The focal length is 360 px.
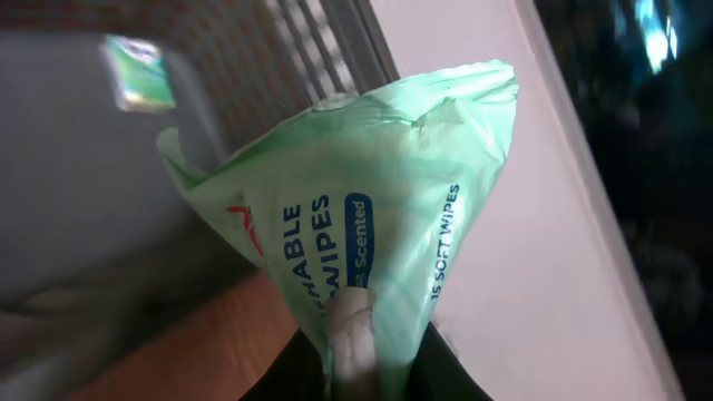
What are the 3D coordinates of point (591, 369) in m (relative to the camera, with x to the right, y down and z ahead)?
(0.370, 0.268, 0.571)

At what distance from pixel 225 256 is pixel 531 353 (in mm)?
528

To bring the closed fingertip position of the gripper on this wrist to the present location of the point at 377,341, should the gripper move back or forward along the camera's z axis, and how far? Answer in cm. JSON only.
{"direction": "back", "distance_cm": 2.4}

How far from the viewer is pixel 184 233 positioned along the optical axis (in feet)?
1.323

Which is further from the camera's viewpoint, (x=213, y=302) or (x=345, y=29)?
(x=213, y=302)

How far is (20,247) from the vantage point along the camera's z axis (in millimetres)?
296

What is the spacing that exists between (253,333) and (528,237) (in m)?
0.421

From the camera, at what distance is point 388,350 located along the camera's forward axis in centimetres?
7.0

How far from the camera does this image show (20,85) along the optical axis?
12.72 inches

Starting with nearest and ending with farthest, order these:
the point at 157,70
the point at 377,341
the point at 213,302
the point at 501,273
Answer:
1. the point at 377,341
2. the point at 157,70
3. the point at 213,302
4. the point at 501,273

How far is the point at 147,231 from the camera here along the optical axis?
1.214 ft

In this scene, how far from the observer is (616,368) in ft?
1.805

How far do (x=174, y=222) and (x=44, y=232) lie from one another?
0.110 meters

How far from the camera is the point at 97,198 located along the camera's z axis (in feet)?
1.130

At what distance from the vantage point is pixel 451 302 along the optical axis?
0.667 m

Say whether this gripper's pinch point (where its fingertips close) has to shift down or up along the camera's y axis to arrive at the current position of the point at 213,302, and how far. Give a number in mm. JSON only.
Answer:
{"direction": "down", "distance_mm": 89}

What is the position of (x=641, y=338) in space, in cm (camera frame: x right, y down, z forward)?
(41.6, 20.2, 52.8)

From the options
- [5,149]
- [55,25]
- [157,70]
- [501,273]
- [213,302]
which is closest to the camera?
[5,149]

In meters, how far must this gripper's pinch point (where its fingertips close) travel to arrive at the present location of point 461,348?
0.677

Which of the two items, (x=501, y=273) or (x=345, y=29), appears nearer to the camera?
(x=345, y=29)

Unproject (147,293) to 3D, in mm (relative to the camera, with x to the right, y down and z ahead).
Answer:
(-228, 99, 387)

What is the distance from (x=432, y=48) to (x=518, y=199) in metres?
0.254

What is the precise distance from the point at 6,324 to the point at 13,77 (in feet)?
0.710

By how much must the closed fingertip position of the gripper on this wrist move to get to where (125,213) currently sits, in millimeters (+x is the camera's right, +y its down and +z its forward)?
(-233, -22, 263)

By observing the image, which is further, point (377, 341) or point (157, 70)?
point (157, 70)

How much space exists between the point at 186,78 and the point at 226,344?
1.087 feet

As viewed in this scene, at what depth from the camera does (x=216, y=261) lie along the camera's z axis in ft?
1.461
